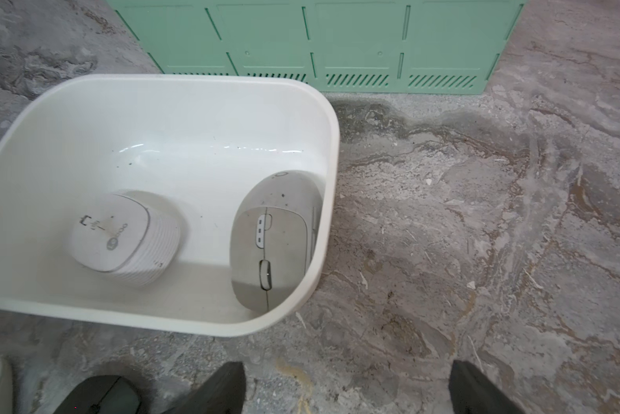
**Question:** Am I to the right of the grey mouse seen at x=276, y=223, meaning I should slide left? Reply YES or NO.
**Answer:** YES

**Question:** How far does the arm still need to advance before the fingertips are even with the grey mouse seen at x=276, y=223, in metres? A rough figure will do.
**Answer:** About 0.10 m along the axis.

